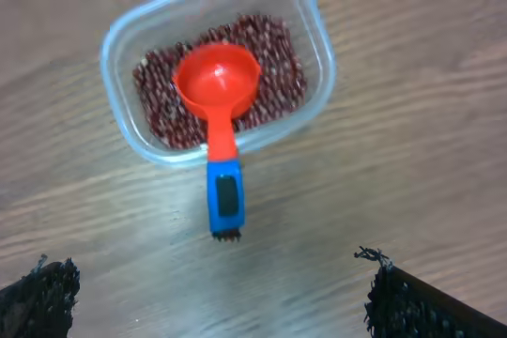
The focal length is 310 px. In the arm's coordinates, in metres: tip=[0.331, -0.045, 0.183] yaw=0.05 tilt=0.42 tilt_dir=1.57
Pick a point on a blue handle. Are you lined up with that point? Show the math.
Blue handle: at (224, 176)
Spot straight below the gripper: (224, 222)
Gap right in the picture: about -0.001 m
Gap up in the picture: about 0.028 m
Picture right, in the arm's axes = (cos(yaw), sin(yaw)) = (cos(0.05), sin(0.05)) = (0.999, 0.050)
Picture up, in the arm's axes = (-sin(yaw), cos(yaw)) = (-0.050, 0.999)
Move = gap right * picture right + gap up * picture up = -0.001 * (0.999, 0.050) + 0.028 * (-0.050, 0.999) = (-0.002, 0.028) m
Target = tip + move = (0.331, -0.045) + (-0.002, 0.028) = (0.329, -0.017) m
Length of the move = sqrt((-0.002)^2 + 0.028^2) = 0.028 m
Lined up (within 0.02 m)? 0.028 >= 0.02, so no
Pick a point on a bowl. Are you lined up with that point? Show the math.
Bowl: at (164, 23)
Spot straight below the gripper: (224, 222)
Gap right in the picture: about -0.046 m
Gap up in the picture: about 0.140 m
Picture right, in the arm's axes = (cos(yaw), sin(yaw)) = (cos(0.05), sin(0.05)) = (0.999, 0.050)
Picture up, in the arm's axes = (-sin(yaw), cos(yaw)) = (-0.050, 0.999)
Move = gap right * picture right + gap up * picture up = -0.046 * (0.999, 0.050) + 0.140 * (-0.050, 0.999) = (-0.053, 0.138) m
Target = tip + move = (0.331, -0.045) + (-0.053, 0.138) = (0.278, 0.093) m
Length of the move = sqrt((-0.053)^2 + 0.138^2) = 0.148 m
Lined up (within 0.02 m)? 0.148 >= 0.02, so no
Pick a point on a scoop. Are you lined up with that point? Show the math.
Scoop: at (216, 79)
Spot straight below the gripper: (224, 222)
Gap right in the picture: about -0.008 m
Gap up in the picture: about 0.108 m
Picture right, in the arm's axes = (cos(yaw), sin(yaw)) = (cos(0.05), sin(0.05)) = (0.999, 0.050)
Picture up, in the arm's axes = (-sin(yaw), cos(yaw)) = (-0.050, 0.999)
Move = gap right * picture right + gap up * picture up = -0.008 * (0.999, 0.050) + 0.108 * (-0.050, 0.999) = (-0.013, 0.107) m
Target = tip + move = (0.331, -0.045) + (-0.013, 0.107) = (0.318, 0.062) m
Length of the move = sqrt((-0.013)^2 + 0.107^2) = 0.108 m
Lined up (within 0.02 m)? 0.108 >= 0.02, so no
